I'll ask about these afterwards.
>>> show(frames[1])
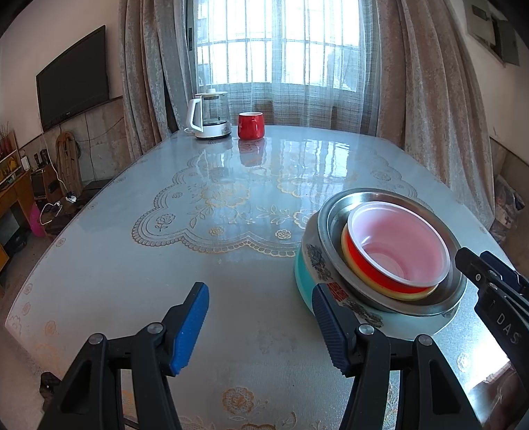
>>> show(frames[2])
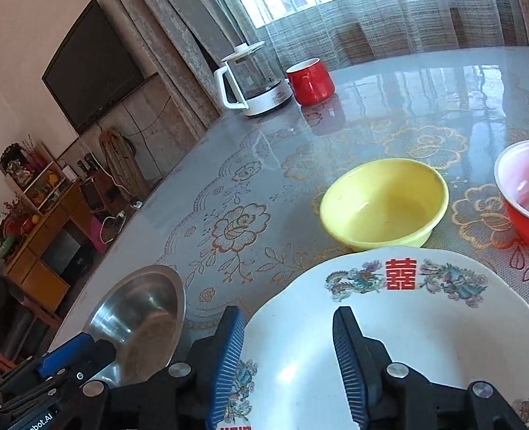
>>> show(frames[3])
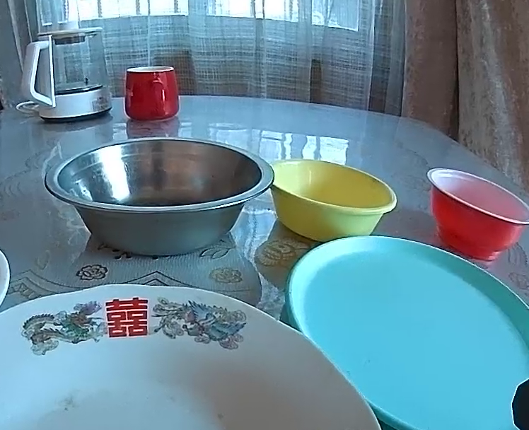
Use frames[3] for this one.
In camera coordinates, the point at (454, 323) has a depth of 27.9 cm.
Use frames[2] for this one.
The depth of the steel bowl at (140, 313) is 32.0 cm.
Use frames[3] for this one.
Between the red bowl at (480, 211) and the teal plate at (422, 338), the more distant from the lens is the red bowl.
